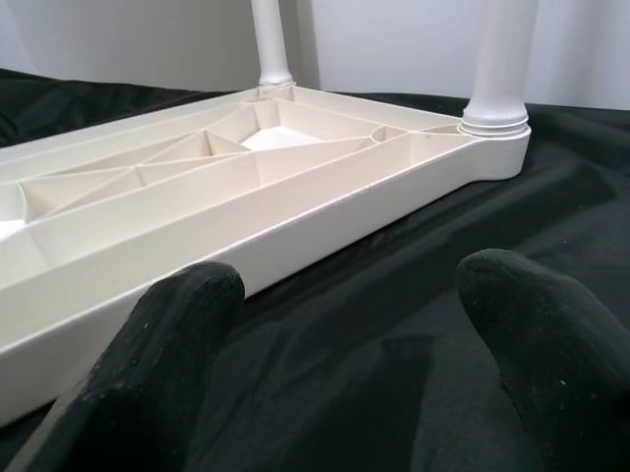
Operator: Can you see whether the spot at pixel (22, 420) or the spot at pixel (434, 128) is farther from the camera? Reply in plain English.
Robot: The spot at pixel (434, 128) is further.
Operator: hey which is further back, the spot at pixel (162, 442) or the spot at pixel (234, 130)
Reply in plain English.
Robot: The spot at pixel (234, 130), it's more distant.
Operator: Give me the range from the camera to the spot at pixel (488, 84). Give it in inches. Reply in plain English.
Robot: Close to 10.4 in.
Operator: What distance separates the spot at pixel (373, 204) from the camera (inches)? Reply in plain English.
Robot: I'd say 8.9 in.
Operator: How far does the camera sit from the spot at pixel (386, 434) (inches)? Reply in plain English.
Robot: That's 5.4 in.
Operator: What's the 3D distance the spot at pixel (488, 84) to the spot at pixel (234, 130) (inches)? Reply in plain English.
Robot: Roughly 10.6 in in a straight line.
